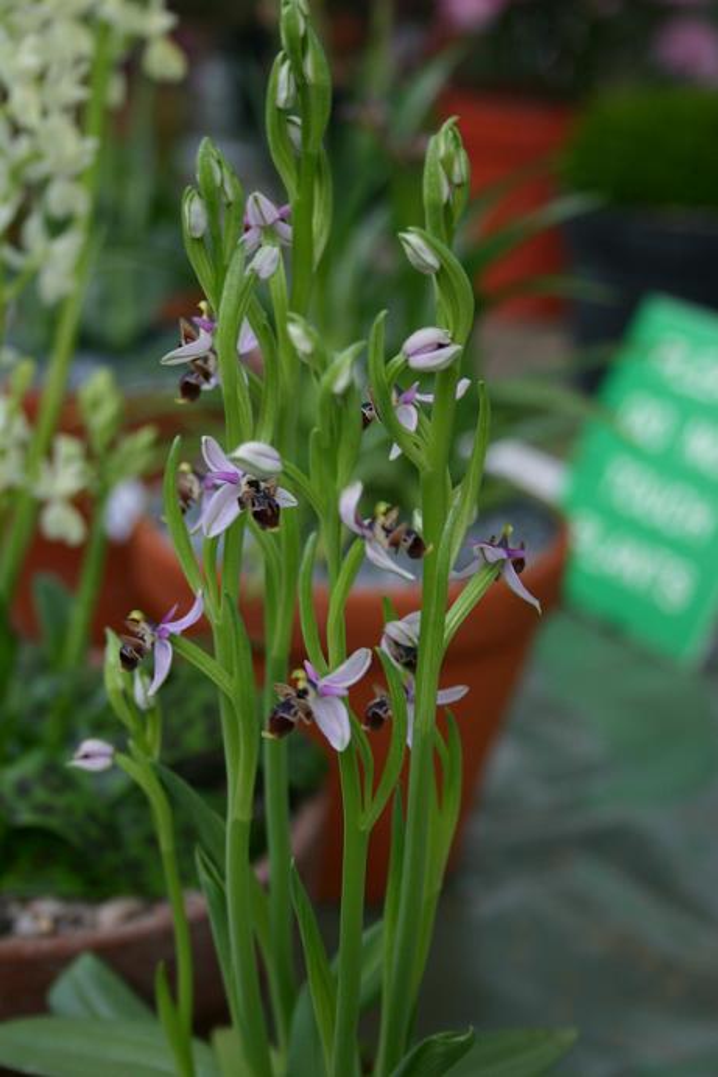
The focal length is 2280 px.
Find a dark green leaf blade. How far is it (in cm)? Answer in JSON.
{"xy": [95, 993], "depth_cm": 70.0}
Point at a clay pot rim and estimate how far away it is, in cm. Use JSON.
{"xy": [407, 598], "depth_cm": 86.5}
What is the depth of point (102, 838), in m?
0.768
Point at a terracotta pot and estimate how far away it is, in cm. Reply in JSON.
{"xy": [464, 665], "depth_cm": 90.1}
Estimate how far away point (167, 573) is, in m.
0.902
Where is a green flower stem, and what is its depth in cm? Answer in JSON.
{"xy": [232, 707], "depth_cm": 58.4}
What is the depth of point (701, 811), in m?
1.045
